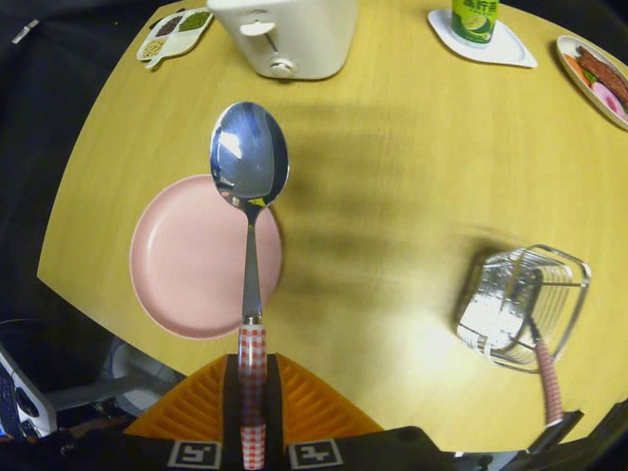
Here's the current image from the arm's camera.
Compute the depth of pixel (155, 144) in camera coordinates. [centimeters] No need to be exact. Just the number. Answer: 42
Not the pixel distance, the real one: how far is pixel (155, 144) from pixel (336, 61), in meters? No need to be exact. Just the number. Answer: 0.31
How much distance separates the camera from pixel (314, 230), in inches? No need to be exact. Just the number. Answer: 13
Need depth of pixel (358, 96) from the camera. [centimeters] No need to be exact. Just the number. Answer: 35
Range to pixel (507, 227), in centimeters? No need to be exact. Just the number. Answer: 28
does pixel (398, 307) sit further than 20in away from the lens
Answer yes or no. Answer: No
